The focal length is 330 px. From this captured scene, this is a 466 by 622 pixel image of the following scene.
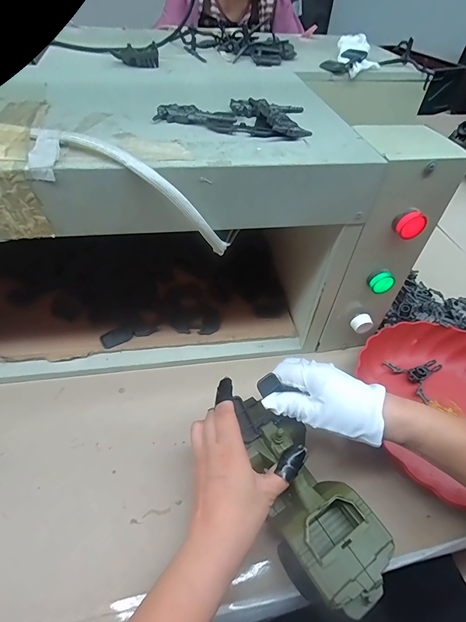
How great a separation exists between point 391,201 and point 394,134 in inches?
2.64

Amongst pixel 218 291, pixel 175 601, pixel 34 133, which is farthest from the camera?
pixel 218 291

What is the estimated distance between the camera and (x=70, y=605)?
0.928 feet

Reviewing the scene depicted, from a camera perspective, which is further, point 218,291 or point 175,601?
point 218,291

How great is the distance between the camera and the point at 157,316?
49.5cm

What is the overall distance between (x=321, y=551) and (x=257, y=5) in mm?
1426

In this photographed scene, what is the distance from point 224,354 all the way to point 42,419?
23.6cm

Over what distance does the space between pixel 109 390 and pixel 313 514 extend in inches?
10.93

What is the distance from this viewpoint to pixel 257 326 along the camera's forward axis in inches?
19.55

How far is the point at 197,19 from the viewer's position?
104.7 centimetres

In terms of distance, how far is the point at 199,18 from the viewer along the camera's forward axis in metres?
1.046

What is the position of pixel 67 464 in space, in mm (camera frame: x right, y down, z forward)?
(-181, 167, 365)

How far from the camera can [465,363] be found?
0.475m

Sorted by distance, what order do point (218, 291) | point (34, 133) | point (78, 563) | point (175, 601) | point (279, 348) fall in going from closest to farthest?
point (175, 601), point (34, 133), point (78, 563), point (279, 348), point (218, 291)

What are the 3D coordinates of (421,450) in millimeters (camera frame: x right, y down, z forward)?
(166, 122, 294)

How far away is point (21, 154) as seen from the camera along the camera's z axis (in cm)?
25.3

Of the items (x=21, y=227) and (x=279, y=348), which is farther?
(x=279, y=348)

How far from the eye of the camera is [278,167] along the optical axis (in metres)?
0.274

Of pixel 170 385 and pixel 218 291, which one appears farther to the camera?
pixel 218 291

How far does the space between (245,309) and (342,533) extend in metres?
0.302

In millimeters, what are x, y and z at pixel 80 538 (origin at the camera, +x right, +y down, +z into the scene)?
(-145, 215, 317)

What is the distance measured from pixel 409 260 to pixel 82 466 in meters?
0.436

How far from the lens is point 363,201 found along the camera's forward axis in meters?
0.311
